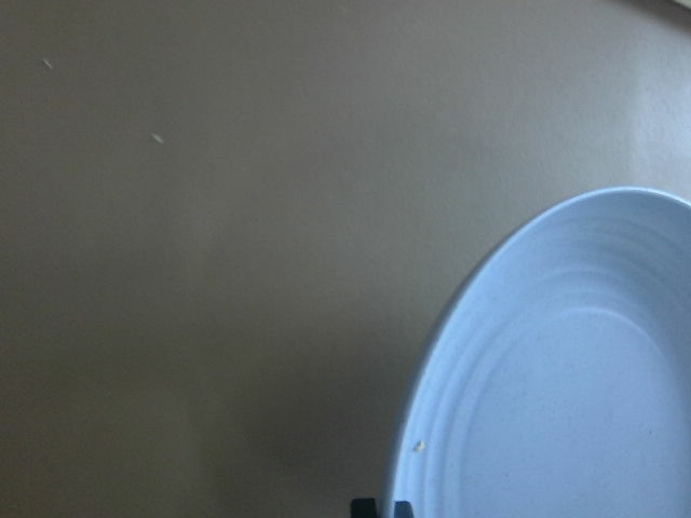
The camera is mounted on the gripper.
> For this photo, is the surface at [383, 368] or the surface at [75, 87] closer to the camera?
surface at [75, 87]
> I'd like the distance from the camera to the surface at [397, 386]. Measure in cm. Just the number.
22.8
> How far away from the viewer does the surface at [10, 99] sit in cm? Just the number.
17.7
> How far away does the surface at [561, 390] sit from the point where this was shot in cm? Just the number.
19.4
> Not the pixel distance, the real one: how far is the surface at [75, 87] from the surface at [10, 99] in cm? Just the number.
2.2
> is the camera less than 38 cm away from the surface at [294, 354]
yes
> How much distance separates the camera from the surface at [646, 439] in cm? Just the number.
20.8
